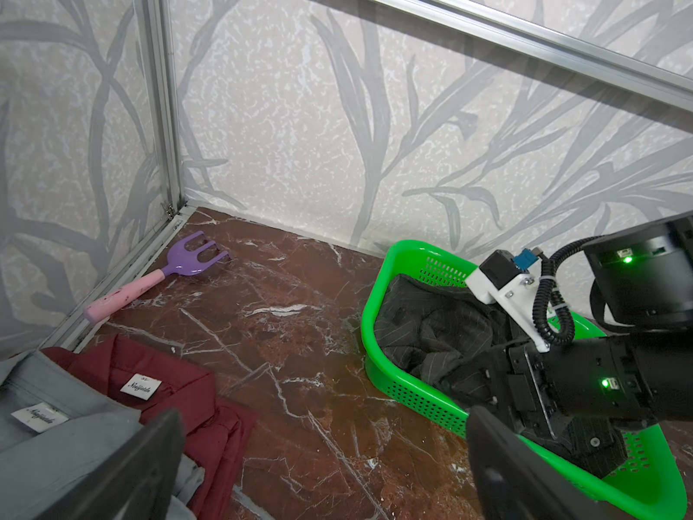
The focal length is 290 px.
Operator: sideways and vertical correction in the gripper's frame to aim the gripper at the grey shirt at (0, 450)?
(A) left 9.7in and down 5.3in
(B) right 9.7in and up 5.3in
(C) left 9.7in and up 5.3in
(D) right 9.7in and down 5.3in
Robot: (A) left 9.7in and down 5.3in
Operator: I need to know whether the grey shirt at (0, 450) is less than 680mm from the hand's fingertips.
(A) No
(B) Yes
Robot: (B) Yes
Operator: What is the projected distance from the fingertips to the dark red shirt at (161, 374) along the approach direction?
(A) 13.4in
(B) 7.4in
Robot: (B) 7.4in
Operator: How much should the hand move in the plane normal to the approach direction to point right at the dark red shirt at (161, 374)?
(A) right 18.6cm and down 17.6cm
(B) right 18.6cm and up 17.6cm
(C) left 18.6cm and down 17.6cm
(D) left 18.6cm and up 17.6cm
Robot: (C) left 18.6cm and down 17.6cm
